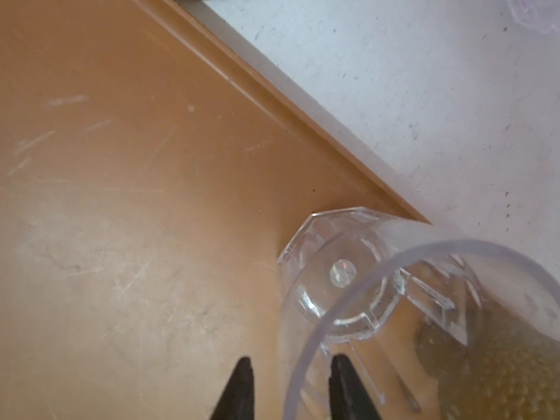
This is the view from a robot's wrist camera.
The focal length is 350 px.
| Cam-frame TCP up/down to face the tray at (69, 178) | Up. |
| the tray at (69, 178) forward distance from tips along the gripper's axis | 3 inches. |
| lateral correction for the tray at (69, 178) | Left. |
